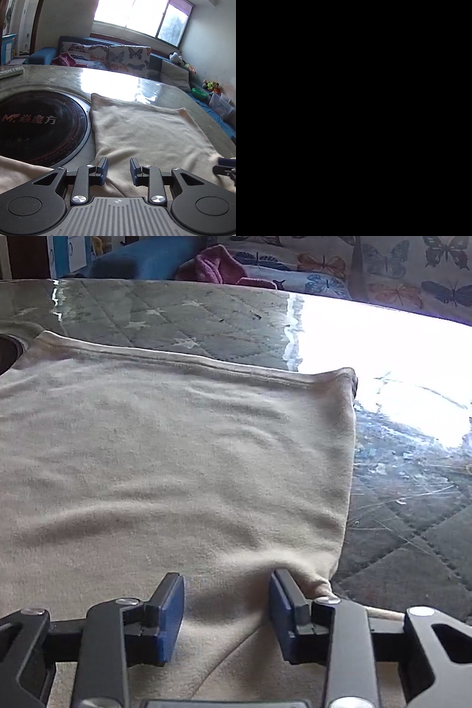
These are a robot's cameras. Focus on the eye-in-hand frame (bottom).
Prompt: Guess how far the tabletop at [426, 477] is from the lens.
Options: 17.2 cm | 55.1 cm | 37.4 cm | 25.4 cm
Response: 25.4 cm

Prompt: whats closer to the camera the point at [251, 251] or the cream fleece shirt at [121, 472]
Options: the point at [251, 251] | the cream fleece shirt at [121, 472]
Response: the cream fleece shirt at [121, 472]

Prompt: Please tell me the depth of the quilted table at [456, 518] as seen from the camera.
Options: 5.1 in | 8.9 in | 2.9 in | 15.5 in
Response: 8.9 in

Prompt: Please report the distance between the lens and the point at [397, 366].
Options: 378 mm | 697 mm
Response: 378 mm

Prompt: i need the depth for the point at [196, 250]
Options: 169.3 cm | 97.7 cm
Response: 169.3 cm

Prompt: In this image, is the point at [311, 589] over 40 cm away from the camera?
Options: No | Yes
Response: No

